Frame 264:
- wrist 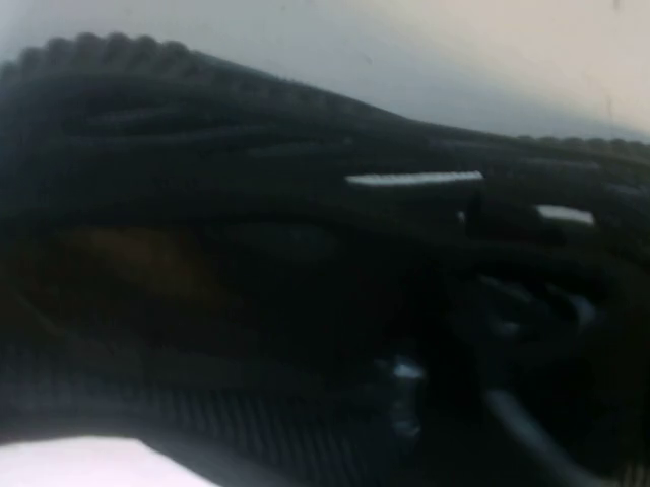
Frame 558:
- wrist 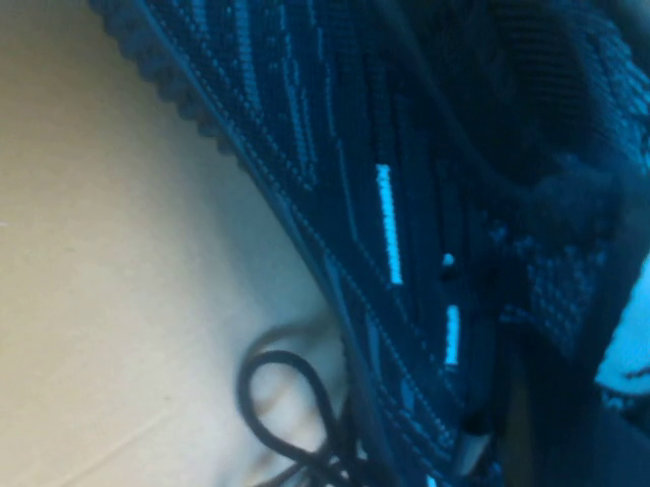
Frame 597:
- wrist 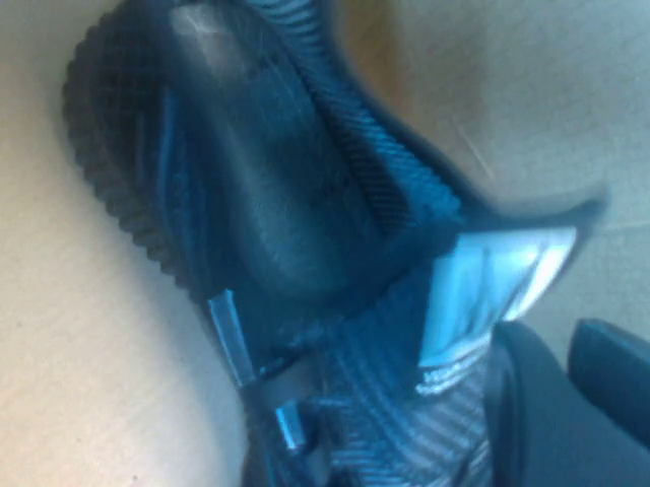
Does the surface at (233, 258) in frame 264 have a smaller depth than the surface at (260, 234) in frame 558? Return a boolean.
true
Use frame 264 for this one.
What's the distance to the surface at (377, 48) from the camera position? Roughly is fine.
15 centimeters
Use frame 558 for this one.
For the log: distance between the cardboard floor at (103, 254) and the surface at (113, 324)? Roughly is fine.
2 centimeters
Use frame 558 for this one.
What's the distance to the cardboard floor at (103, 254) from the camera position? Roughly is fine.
20 centimeters
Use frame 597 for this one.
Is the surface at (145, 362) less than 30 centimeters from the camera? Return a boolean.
true
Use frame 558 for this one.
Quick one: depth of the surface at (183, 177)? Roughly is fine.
21 centimeters
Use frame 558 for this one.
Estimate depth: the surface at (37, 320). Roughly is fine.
19 centimeters
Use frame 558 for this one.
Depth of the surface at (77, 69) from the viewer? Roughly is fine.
20 centimeters
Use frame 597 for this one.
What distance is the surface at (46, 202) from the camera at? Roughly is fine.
20 centimeters
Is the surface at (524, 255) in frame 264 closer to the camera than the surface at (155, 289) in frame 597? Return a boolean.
true
